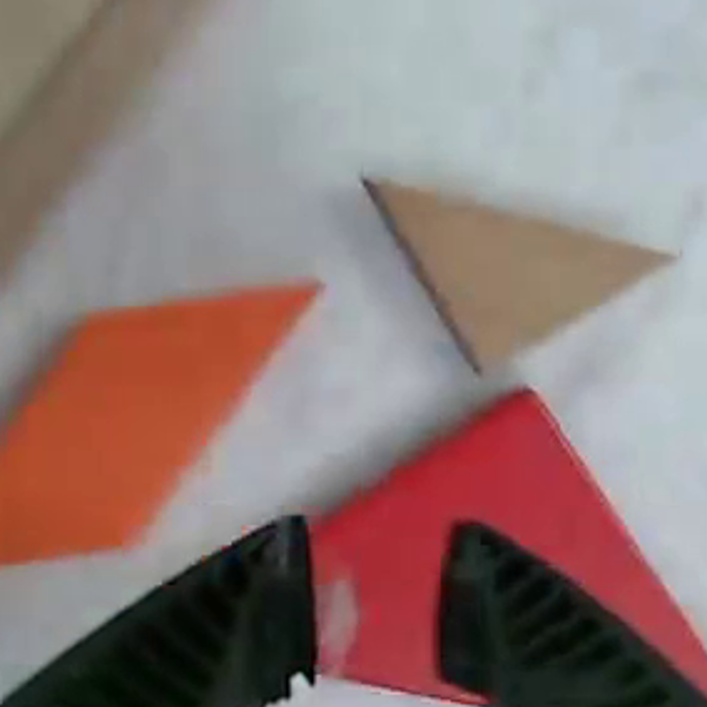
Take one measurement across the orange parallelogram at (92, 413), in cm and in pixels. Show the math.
True size ≈ 2.9 cm
Edge pixels: (36, 372), (180, 479)
Size in the image = √((180 − 36)² + (479 − 372)²) = 179 px
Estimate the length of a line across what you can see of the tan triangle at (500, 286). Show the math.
True size ≈ 2.6 cm
Edge pixels: (480, 369), (520, 212)
Size in the image = √((520 − 480)² + (369 − 212)²) = 162 px
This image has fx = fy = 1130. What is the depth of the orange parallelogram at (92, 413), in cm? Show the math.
Distance from the camera = focal length × true size ÷ size in the image = 1130 × 2.9 ÷ 179 = 18.3 cm
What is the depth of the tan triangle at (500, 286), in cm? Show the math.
Distance from the camera = focal length × true size ÷ size in the image = 1130 × 2.6 ÷ 162 = 18.1 cm
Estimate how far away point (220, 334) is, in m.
0.181
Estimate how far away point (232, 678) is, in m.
0.106
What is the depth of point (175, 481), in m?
0.183
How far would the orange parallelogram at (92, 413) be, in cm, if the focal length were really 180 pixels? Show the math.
Distance from the camera = focal length × true size ÷ size in the image = 180 × 2.9 ÷ 179 = 2.9 cm
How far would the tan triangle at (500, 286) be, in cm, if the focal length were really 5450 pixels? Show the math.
Distance from the camera = focal length × true size ÷ size in the image = 5450 × 2.6 ÷ 162 = 87.5 cm
